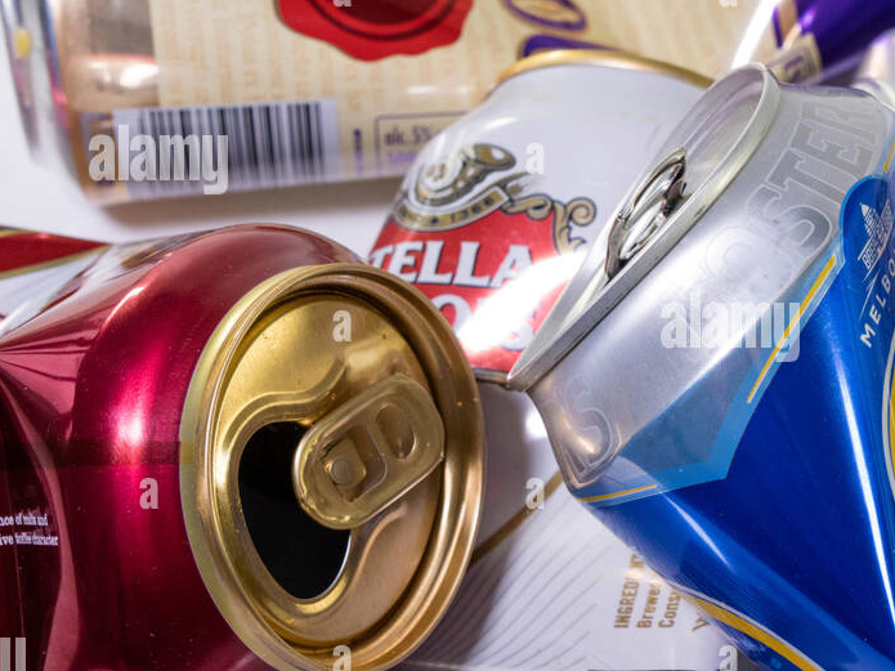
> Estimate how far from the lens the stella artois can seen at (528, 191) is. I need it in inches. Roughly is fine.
14 in
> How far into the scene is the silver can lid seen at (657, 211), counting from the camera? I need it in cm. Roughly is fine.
28 cm
